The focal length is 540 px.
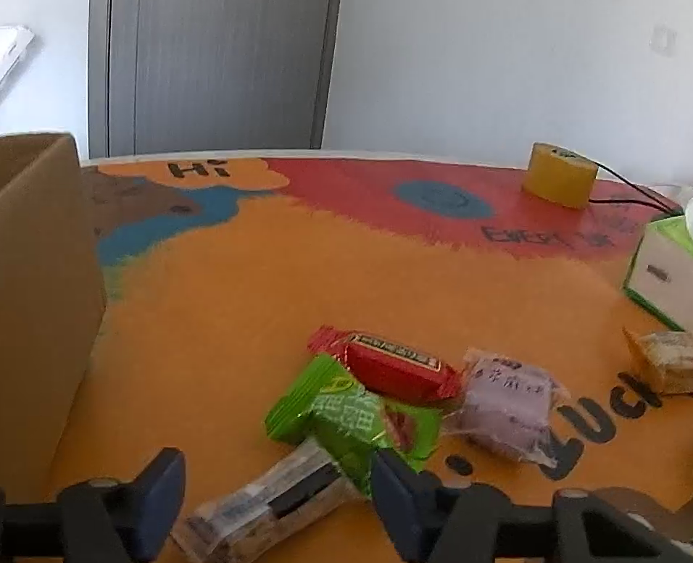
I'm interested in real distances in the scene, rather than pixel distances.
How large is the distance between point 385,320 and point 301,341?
5.4cm

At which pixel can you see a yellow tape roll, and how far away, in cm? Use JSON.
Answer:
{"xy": [560, 174], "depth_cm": 54.7}

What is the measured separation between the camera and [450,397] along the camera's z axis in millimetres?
225

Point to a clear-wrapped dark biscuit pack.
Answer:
(267, 511)

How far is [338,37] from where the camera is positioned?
1.863 metres

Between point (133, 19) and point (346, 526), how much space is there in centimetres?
182.8

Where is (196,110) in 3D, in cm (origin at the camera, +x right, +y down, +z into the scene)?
(-52.5, -62.6, 182.7)

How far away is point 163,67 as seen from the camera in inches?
66.52

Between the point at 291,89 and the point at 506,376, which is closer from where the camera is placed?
the point at 506,376

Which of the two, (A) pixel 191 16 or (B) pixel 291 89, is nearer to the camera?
(A) pixel 191 16

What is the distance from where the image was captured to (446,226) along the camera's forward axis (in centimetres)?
43.2

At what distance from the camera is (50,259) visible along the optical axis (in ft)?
0.503

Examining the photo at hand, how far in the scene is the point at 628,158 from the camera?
0.886 meters

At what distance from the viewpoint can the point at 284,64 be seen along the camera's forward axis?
1.887 meters

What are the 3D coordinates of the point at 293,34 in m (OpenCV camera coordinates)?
(-0.173, -0.914, 1.838)

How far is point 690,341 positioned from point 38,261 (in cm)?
34.4

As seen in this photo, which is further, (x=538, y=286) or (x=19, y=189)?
(x=538, y=286)

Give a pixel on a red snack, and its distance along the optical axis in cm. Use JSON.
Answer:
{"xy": [393, 364], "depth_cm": 23.0}

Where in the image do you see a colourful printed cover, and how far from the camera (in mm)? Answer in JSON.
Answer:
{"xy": [249, 298], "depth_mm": 290}

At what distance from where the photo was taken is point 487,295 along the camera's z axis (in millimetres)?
339

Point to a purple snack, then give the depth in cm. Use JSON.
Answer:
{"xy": [509, 403], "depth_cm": 20.6}

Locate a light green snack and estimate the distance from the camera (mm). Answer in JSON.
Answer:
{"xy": [343, 424], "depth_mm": 183}

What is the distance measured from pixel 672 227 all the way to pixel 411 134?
4.063ft
